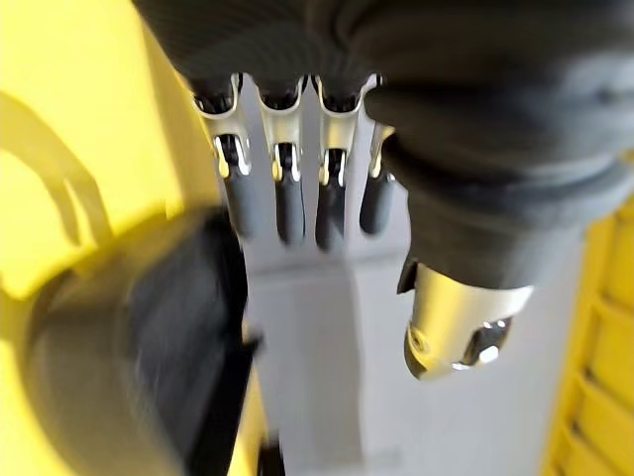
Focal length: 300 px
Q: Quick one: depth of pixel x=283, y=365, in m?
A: 0.869m.
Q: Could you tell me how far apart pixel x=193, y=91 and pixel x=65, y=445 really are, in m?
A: 0.130m.
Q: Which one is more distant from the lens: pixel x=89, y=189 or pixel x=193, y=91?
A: Pixel x=89, y=189.
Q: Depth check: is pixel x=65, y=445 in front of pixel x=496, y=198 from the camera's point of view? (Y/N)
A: N.
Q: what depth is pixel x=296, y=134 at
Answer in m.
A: 0.158m.
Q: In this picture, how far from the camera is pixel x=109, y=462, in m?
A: 0.106m.
